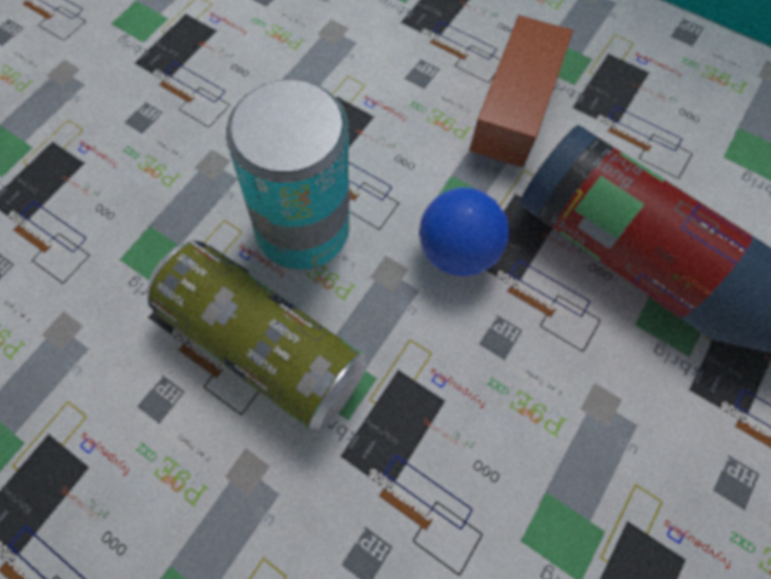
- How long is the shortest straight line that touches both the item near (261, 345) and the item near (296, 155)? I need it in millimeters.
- 22 mm
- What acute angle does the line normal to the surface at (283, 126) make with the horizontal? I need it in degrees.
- 90°
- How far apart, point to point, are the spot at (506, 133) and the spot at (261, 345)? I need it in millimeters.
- 221 mm
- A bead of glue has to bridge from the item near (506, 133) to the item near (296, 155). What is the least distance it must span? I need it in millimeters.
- 103 mm
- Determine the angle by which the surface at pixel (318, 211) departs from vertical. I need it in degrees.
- 0°
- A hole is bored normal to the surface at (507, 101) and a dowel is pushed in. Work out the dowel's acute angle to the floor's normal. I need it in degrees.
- 0°
